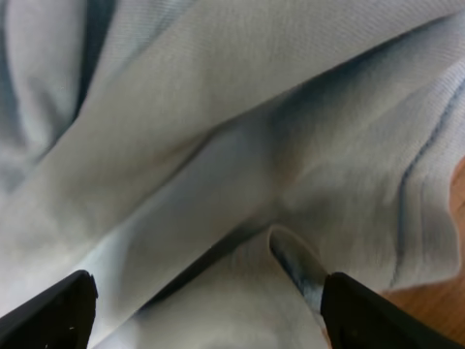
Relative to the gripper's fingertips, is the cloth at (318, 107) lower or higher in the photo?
higher
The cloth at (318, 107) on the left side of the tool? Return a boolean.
false
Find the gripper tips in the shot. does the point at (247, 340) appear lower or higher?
lower
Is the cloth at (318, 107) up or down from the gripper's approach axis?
up
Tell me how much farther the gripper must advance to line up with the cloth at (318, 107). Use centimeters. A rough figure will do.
roughly 3 cm
